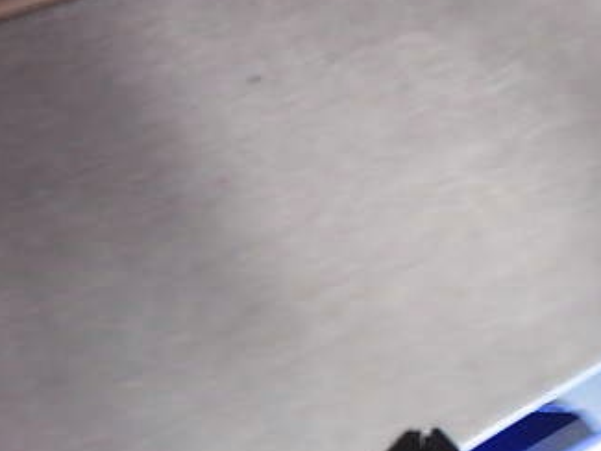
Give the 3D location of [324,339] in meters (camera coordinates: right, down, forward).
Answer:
(0.010, 0.047, 0.350)

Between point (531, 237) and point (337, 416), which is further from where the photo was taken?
point (531, 237)

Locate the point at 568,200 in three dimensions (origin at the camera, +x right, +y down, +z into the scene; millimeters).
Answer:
(126, -12, 384)

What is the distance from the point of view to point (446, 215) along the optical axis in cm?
37.4

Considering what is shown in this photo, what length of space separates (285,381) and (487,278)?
10.1 centimetres

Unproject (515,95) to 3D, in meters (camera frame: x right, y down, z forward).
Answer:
(0.102, -0.063, 0.396)

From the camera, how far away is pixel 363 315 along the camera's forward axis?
35.6 cm

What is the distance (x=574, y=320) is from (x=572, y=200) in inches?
2.29

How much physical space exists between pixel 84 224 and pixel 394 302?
0.424 feet

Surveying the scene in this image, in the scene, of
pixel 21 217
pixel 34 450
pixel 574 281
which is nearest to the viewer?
pixel 34 450

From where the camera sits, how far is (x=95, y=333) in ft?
1.112

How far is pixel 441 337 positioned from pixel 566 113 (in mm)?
130

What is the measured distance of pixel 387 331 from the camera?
35.5cm

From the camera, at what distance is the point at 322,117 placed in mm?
379

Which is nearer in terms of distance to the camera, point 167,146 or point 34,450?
point 34,450

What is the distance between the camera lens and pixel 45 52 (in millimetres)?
370

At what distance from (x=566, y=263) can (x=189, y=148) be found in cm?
17.5

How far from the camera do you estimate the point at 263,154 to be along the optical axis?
37.0 centimetres

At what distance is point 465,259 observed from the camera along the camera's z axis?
369mm

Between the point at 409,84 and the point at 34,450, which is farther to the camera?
the point at 409,84

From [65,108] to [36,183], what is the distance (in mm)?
34

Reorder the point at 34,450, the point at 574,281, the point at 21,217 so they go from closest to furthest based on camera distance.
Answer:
1. the point at 34,450
2. the point at 21,217
3. the point at 574,281

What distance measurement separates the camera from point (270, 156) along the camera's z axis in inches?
14.59
